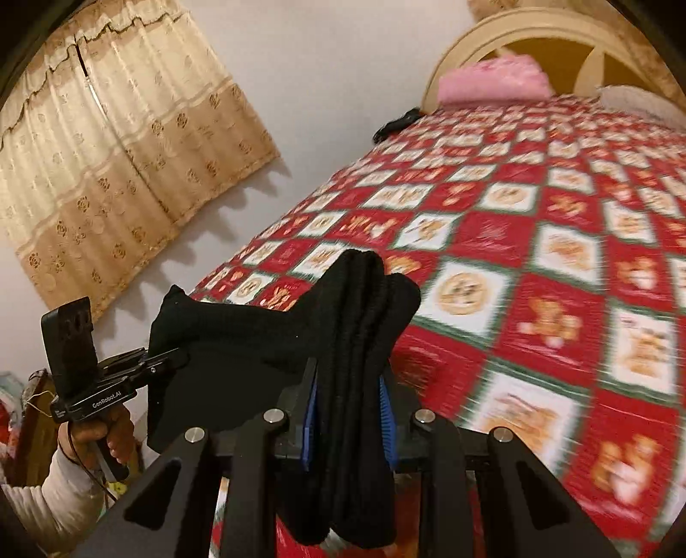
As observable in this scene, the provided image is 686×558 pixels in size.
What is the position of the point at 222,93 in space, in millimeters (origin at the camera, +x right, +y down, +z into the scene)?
(-661, -1080, 982)

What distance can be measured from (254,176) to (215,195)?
0.27 m

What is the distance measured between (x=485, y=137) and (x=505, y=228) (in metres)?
0.49

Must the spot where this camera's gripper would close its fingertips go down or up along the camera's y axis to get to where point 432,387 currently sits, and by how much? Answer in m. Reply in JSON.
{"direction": "down", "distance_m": 0.034}

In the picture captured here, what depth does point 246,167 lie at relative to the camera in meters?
1.22

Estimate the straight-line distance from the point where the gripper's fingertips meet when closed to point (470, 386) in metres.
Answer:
0.11

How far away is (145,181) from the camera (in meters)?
0.89

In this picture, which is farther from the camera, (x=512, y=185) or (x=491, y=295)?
(x=512, y=185)

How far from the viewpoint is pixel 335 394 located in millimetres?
98

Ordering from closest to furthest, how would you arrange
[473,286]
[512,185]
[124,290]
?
1. [473,286]
2. [512,185]
3. [124,290]

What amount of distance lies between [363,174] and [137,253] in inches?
43.59

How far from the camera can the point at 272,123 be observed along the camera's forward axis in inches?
50.64

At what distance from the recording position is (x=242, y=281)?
48.1 cm

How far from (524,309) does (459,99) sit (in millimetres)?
1221

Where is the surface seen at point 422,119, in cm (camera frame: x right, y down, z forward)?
(37.4, -86.2, 104.8)

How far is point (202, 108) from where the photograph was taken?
959 millimetres

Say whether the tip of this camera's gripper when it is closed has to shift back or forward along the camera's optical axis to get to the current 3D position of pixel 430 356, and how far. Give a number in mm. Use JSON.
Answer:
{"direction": "forward", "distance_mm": 77}

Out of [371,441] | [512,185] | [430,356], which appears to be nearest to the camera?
[371,441]

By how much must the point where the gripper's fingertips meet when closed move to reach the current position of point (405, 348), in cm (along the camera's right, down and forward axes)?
(5.1, 1.0, 9.4)

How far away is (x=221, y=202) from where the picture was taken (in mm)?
1250

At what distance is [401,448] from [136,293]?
146.2 centimetres

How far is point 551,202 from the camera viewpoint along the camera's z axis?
9.91 inches

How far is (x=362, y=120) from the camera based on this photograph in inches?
66.38

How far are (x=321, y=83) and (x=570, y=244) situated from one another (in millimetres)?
1889

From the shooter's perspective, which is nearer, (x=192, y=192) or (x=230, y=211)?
(x=192, y=192)

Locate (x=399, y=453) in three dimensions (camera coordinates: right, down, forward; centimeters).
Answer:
(1.5, 4.3, 6.2)
